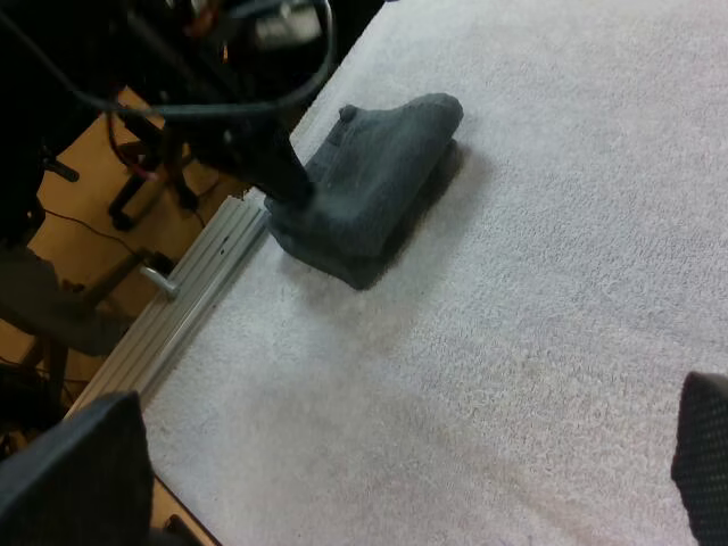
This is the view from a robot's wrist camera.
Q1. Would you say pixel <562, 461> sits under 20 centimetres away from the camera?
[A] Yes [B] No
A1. [B] No

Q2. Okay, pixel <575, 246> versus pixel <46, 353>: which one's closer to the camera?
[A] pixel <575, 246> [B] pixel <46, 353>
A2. [A] pixel <575, 246>

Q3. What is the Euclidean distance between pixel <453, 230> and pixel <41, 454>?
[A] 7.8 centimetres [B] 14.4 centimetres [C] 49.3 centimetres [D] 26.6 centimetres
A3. [C] 49.3 centimetres

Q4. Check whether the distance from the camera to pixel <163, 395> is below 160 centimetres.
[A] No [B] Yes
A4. [B] Yes

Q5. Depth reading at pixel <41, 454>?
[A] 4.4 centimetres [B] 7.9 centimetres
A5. [B] 7.9 centimetres

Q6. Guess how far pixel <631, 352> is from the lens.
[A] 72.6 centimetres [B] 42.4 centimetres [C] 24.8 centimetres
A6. [B] 42.4 centimetres

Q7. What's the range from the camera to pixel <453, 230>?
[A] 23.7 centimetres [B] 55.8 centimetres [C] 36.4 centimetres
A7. [B] 55.8 centimetres

